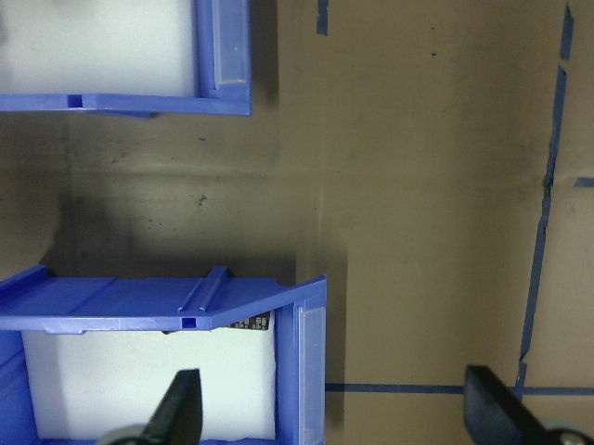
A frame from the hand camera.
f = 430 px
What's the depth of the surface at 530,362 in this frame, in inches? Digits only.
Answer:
18.8
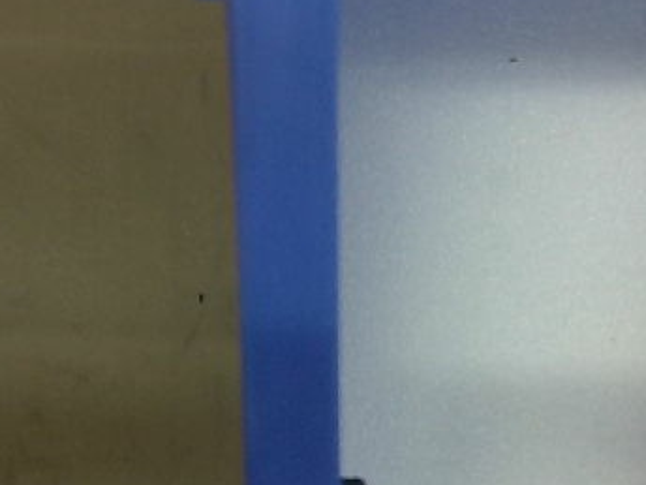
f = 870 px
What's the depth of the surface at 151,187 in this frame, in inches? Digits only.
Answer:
13.5
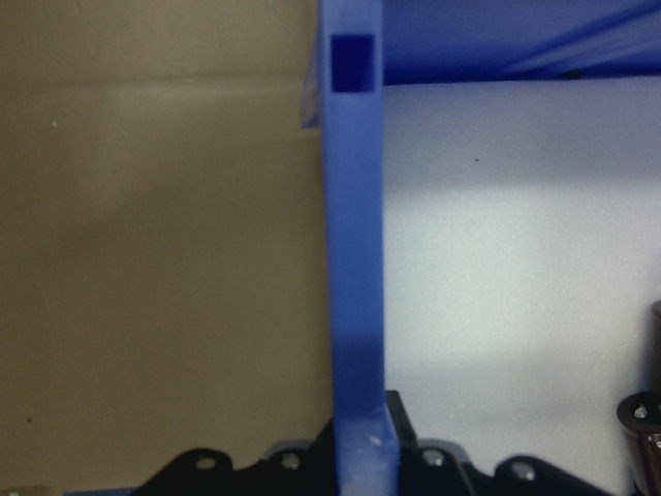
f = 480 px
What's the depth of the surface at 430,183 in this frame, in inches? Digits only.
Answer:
8.6
